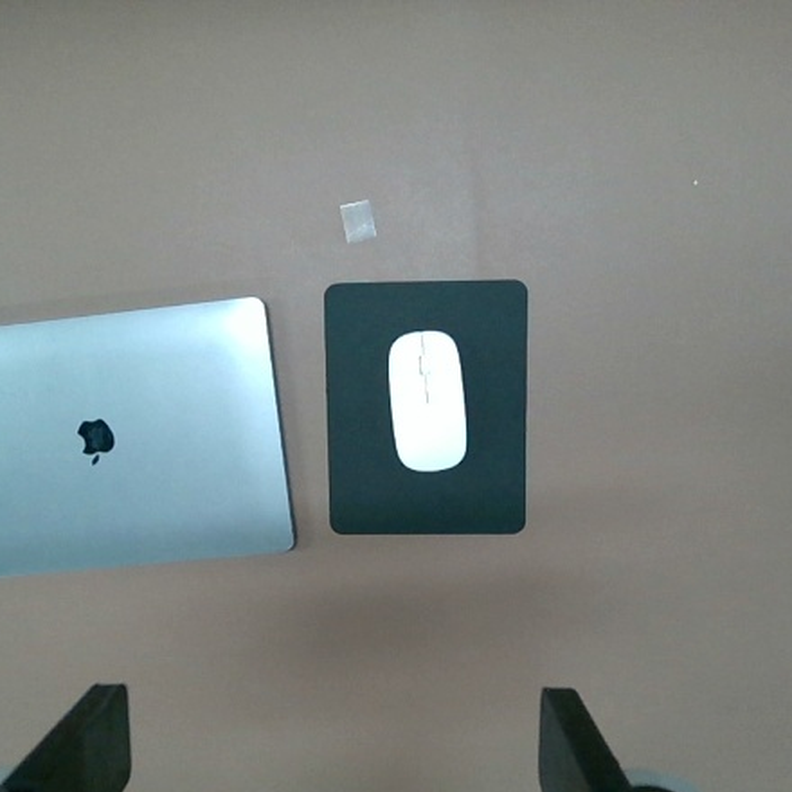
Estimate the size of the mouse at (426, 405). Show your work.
True span ≈ 11.2 cm
Endpoints: (421, 332), (432, 470)
Span in the image = √((432 − 421)² + (470 − 332)²) = 138 px
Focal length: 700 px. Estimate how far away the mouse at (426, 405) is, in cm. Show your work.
Depth = focal length × true span / span in the image = 700 × 11.2 / 138 = 56.8 cm
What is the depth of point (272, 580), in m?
0.593
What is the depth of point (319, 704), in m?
0.606
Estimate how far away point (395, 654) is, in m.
0.597
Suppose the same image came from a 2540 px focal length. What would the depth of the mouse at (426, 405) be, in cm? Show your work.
Depth = focal length × true span / span in the image = 2540 × 11.2 / 138 = 206.1 cm
